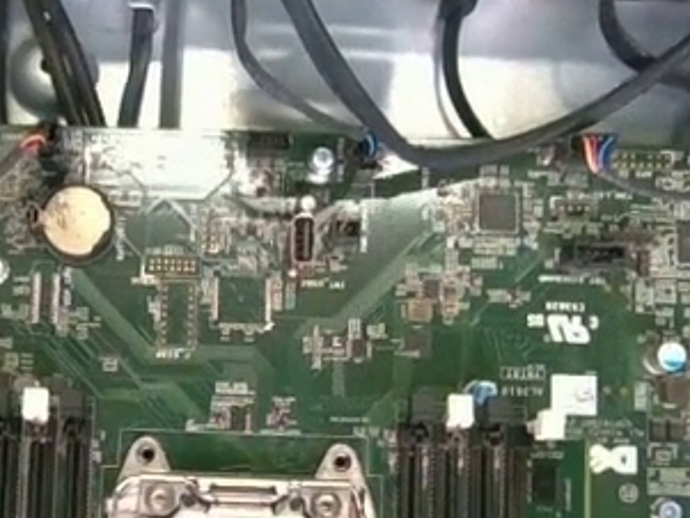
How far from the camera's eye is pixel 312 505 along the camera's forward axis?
0.25 m

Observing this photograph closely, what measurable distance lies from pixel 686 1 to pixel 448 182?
105mm

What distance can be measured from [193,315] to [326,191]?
53mm

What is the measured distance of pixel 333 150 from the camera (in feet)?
0.91

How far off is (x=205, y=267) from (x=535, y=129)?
0.336ft

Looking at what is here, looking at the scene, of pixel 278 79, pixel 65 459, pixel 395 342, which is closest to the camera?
pixel 65 459

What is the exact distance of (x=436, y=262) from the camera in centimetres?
27.5

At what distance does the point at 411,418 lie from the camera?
254mm

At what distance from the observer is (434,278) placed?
0.897 feet

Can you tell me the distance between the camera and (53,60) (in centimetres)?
28.0

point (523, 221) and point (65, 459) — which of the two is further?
point (523, 221)

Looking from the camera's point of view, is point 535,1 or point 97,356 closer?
point 97,356

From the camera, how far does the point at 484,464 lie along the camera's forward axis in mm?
259

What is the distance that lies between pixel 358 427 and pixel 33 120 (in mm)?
139

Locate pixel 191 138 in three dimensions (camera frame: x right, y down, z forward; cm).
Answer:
(-4.6, -3.5, 27.3)

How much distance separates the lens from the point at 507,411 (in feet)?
0.82

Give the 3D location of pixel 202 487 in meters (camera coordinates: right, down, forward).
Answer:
(-0.039, 0.063, 0.245)

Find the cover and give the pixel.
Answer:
[225, 496]
